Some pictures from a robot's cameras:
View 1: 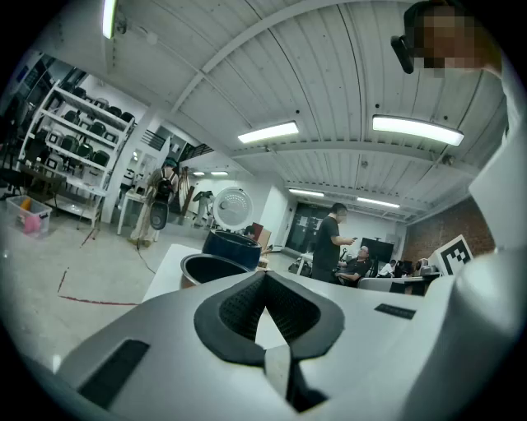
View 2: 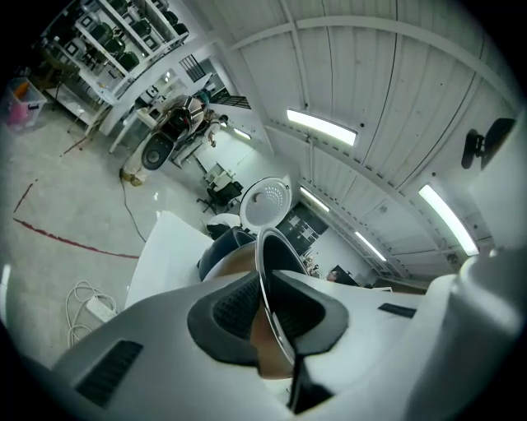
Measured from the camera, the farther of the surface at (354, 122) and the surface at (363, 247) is the surface at (363, 247).
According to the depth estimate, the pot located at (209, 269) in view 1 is 0.40 m from the camera.
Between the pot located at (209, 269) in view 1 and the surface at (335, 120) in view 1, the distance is 2.36 m.
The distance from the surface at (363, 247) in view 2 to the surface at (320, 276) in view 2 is 1.93 m.
